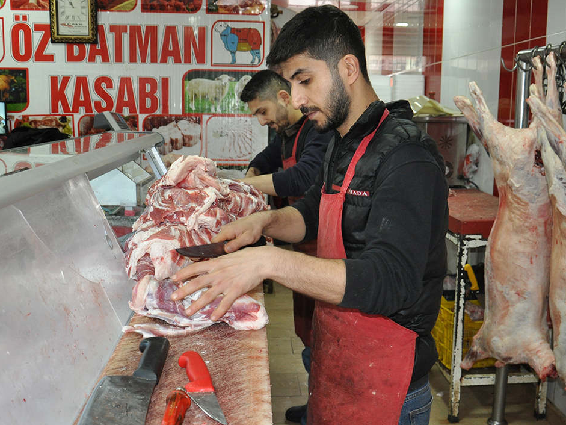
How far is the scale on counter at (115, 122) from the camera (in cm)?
384.0
